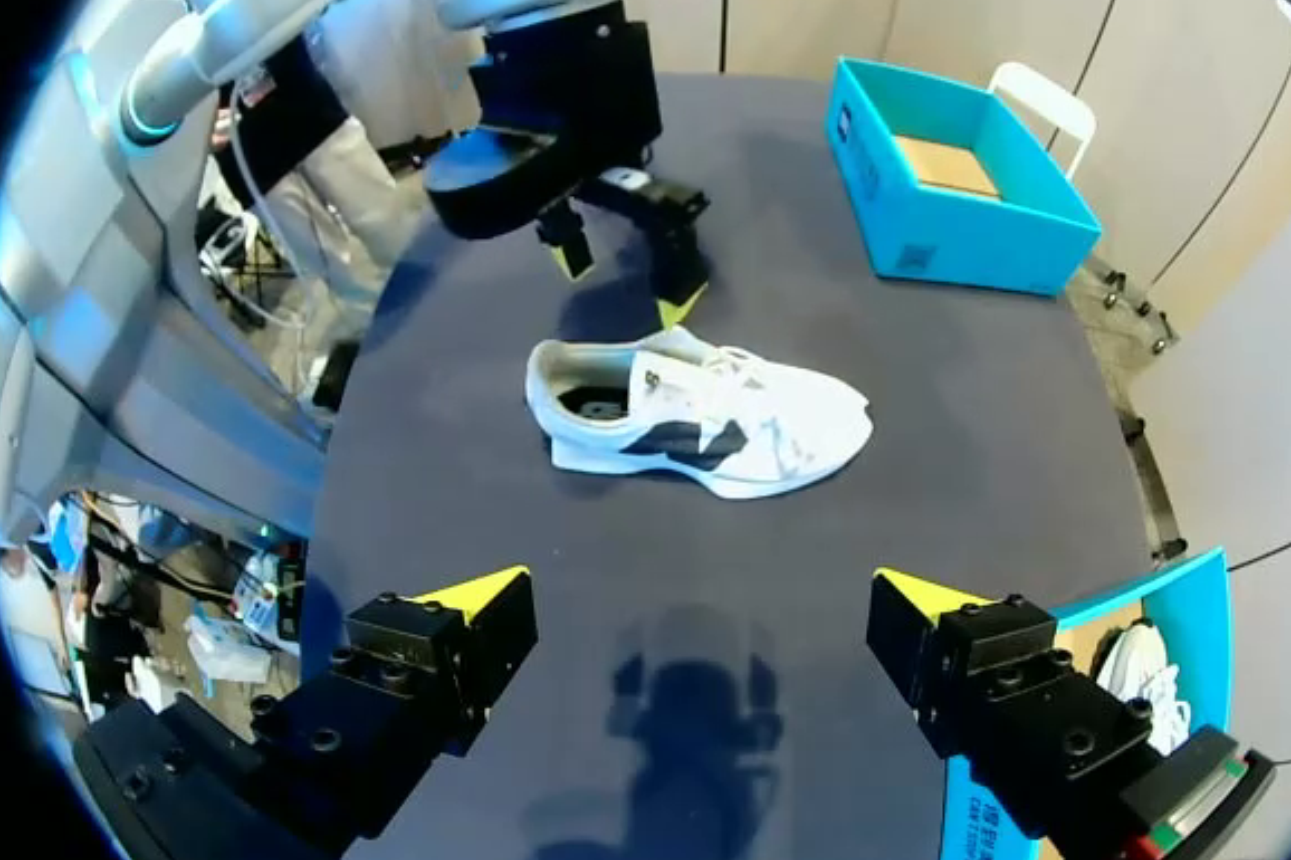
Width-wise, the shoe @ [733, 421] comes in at 11.1 cm.
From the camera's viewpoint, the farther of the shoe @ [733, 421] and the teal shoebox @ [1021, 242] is the teal shoebox.
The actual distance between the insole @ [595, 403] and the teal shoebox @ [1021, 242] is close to 51.7 cm.
